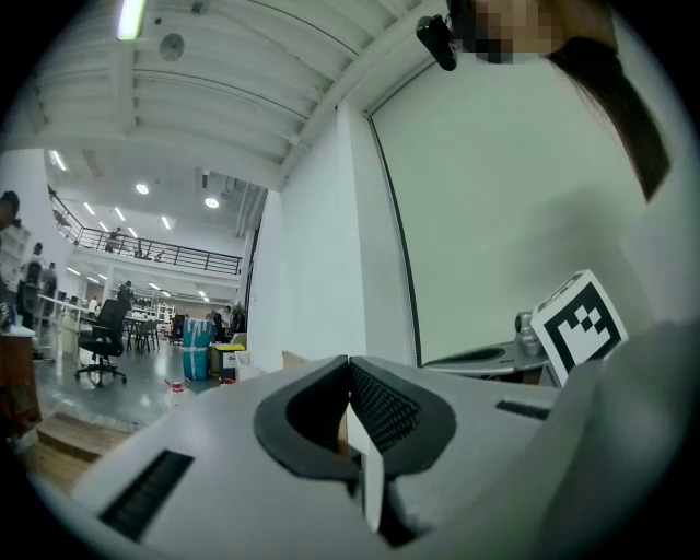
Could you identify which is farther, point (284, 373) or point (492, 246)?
point (492, 246)

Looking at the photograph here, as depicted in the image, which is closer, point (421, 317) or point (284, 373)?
point (284, 373)

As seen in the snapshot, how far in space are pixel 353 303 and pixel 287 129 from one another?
183.6 centimetres

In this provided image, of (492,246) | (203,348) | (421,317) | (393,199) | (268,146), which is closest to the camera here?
(492,246)

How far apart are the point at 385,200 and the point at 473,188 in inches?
14.85

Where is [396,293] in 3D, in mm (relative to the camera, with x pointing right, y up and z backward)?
(175, -59, -576)

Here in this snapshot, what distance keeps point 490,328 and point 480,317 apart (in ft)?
0.15

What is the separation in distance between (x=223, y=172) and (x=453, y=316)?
88.10 inches

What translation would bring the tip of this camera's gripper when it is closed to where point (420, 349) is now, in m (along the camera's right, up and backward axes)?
(0.251, -0.205, -0.421)

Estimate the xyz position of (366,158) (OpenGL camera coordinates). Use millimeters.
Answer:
(100, 625, -748)

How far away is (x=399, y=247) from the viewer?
2.229ft

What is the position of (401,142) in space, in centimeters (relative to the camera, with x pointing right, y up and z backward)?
(30.8, 76.6, -75.7)

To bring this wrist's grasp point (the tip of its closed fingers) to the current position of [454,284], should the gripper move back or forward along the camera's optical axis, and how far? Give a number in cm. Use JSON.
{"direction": "forward", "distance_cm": 38.3}

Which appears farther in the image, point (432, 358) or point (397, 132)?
point (397, 132)

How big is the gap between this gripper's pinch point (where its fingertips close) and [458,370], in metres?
0.11

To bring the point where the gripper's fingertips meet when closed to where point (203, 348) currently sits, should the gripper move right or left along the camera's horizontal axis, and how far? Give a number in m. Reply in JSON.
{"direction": "left", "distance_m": 2.279}

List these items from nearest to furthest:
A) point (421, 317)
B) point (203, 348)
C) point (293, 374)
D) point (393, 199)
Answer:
1. point (293, 374)
2. point (421, 317)
3. point (393, 199)
4. point (203, 348)

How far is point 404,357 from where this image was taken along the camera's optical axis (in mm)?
516

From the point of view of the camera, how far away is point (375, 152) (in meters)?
0.85

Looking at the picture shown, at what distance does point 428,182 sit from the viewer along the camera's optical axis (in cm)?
61.7

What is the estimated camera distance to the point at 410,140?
716 millimetres

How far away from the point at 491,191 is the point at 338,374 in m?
0.70

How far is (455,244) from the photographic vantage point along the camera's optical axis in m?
0.51

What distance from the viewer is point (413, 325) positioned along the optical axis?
568 mm

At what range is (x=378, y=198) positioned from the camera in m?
0.69

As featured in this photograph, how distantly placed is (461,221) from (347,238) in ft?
1.36

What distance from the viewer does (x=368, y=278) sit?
498 millimetres
